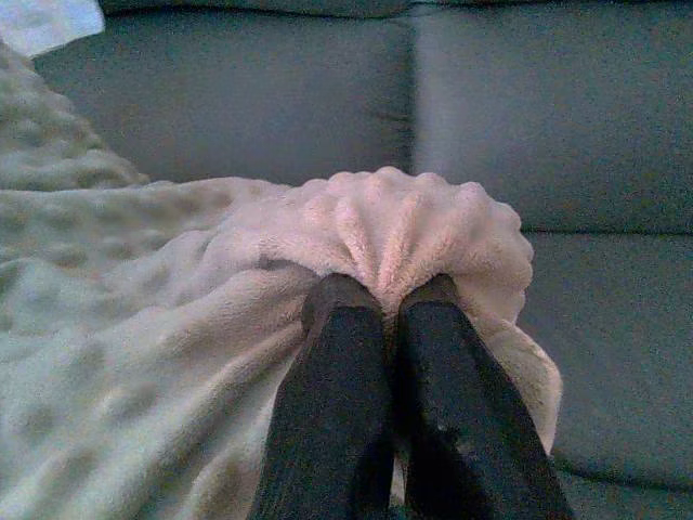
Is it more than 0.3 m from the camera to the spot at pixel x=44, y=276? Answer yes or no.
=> No
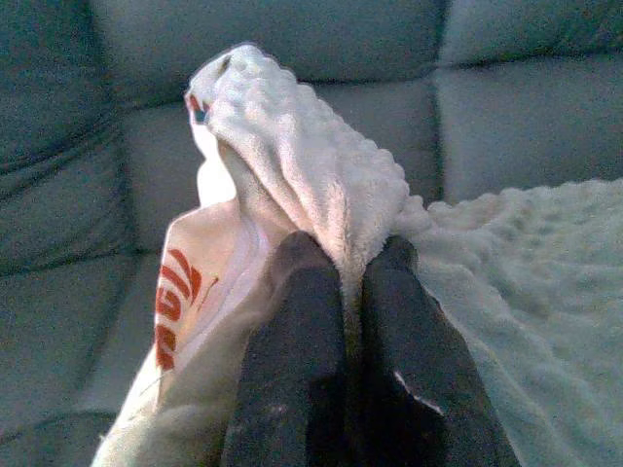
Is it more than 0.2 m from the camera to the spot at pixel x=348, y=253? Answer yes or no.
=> No
